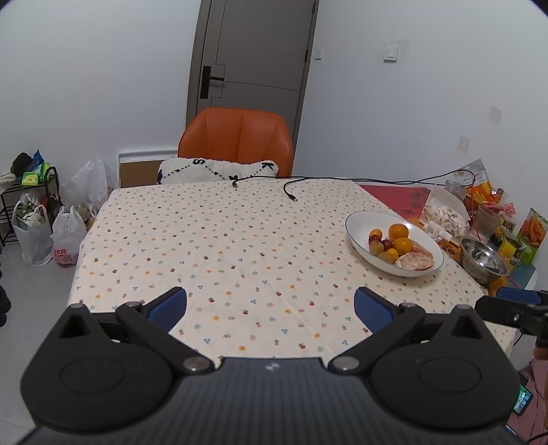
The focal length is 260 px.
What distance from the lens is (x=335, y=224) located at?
53.1 cm

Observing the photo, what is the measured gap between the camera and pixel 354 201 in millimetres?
665

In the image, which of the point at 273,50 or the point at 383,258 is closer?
the point at 383,258

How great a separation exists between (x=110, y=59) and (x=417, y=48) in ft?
5.88

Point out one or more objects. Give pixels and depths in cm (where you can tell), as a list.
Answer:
- small black rack [20,192]
- orange chair [237,140]: 104.7 cm
- table [206,240]: 41.7 cm
- grey door [252,58]: 151.5 cm

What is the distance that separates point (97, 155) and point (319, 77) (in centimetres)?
168.2

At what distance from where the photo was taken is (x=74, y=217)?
109.5cm

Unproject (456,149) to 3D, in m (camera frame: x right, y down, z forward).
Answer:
(0.773, -0.333, 0.830)

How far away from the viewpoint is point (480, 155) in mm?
726

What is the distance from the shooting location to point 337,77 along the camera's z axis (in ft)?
4.71

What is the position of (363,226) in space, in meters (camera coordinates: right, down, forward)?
(0.185, -0.006, 0.497)

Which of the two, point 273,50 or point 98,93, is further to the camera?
point 273,50

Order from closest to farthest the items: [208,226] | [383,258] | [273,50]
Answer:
[383,258] → [208,226] → [273,50]

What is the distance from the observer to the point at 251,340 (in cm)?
26.3

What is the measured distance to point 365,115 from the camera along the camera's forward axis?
1293 mm

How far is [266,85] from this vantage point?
166.1 centimetres

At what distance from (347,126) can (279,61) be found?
2.453 ft

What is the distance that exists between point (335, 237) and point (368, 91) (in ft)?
3.86
